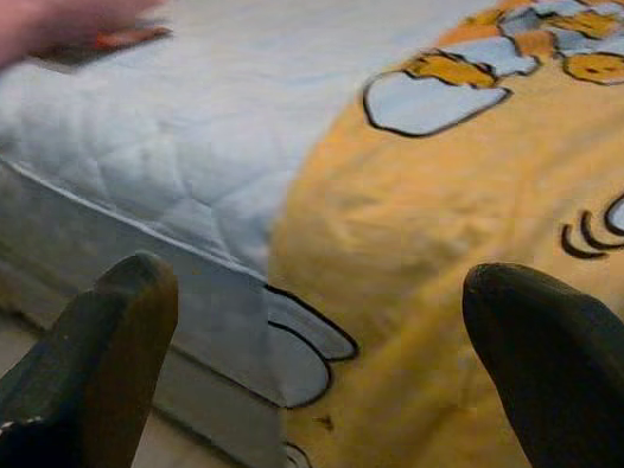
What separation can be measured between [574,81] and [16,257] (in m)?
0.952

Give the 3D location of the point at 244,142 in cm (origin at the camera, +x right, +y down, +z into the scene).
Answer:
(-6.5, -8.8, 46.4)

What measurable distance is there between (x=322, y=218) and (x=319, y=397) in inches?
6.44

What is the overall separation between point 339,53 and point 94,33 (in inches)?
19.90

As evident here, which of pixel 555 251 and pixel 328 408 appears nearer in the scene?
pixel 555 251

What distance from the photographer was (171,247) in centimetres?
50.0

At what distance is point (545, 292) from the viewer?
0.082 metres

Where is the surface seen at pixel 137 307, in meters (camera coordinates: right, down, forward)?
(-0.028, 0.012, 0.077)

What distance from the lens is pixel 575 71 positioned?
1.509ft

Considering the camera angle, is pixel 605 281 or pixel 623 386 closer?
pixel 623 386

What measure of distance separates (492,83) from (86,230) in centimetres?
51.8

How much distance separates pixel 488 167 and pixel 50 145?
0.551m

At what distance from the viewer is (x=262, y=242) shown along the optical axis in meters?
0.416

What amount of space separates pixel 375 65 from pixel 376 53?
5.1 centimetres

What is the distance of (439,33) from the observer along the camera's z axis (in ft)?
2.134

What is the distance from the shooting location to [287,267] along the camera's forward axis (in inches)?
15.77

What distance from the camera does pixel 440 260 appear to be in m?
0.330

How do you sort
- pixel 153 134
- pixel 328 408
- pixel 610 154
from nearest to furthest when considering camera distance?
pixel 610 154, pixel 328 408, pixel 153 134

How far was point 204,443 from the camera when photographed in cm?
83.7

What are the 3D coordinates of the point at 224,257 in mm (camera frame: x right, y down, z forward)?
(-82, 22, 451)

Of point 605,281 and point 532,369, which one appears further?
point 605,281

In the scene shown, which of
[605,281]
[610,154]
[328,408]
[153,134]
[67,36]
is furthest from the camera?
[67,36]

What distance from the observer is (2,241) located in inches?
35.45
